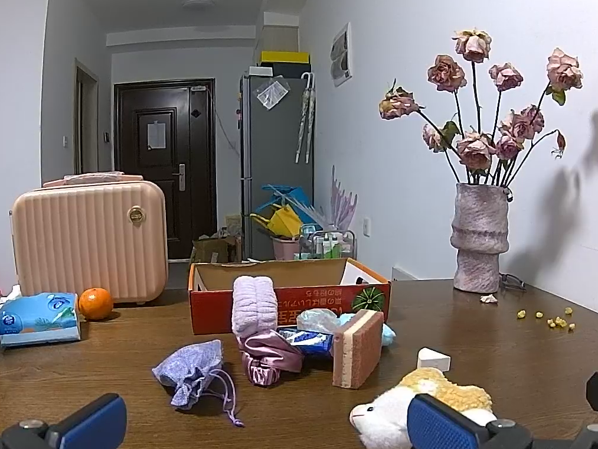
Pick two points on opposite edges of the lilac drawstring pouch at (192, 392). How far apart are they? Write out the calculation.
True span: about 6.9 cm
Opposite edges: (171, 399), (232, 380)
Span in the image = sqrt((232 - 171)^2 + (399 - 380)^2) = 64 px
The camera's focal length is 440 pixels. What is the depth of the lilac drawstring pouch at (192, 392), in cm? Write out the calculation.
Distance = focal length * true span / span in the image = 440 * 6.9 / 64 = 47.4 cm
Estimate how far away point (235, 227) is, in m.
5.04
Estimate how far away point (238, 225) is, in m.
5.01
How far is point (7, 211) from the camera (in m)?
2.67
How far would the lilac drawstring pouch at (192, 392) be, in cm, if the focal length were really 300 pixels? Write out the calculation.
Distance = focal length * true span / span in the image = 300 * 6.9 / 64 = 32.3 cm
